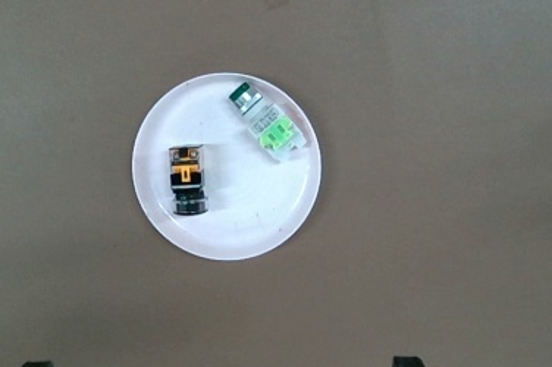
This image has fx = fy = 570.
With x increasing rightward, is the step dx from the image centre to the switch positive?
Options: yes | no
no
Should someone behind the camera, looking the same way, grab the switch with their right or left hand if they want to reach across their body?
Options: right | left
right
